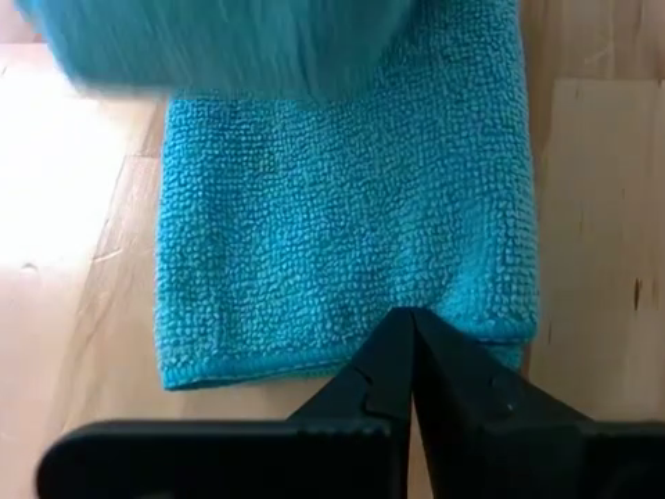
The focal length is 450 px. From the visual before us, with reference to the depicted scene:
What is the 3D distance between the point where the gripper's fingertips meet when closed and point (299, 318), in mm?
30

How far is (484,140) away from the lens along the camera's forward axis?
4.34 inches

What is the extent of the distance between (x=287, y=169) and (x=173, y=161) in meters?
0.032

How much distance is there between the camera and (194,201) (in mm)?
125

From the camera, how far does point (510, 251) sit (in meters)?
0.100

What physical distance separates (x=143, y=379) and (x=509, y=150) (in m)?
0.117

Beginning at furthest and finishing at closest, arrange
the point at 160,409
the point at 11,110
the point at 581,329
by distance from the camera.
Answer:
the point at 11,110, the point at 160,409, the point at 581,329

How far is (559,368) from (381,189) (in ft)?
0.201

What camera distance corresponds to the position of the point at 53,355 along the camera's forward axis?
14.2cm

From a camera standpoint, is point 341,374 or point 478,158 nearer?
point 341,374

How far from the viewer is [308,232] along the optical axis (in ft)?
0.392

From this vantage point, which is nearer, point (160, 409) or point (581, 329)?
point (581, 329)

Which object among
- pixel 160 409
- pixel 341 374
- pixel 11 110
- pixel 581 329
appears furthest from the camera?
pixel 11 110

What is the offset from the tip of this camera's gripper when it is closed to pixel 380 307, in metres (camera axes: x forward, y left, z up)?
(0.001, 0.009, 0.006)

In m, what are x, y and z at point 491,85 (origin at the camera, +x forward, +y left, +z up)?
(0.113, -0.041, 0.043)

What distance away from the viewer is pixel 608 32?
11.5 cm

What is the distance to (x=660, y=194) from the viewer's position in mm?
101

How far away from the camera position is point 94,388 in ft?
0.443

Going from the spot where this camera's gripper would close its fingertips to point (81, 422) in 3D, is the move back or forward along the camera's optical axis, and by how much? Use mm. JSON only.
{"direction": "forward", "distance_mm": 26}

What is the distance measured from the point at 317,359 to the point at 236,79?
0.238 ft

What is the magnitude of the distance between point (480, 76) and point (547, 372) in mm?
77

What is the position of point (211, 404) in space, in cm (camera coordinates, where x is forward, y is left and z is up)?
(12.4, 3.2, -4.2)

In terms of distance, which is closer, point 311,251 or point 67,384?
point 311,251

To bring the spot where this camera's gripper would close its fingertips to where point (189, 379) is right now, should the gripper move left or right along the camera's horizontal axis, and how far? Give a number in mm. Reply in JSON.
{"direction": "left", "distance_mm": 56}

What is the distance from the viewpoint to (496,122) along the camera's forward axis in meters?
0.110

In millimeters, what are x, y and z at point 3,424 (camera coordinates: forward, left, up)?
(141, 96, -52)

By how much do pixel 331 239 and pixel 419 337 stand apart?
1.59 inches
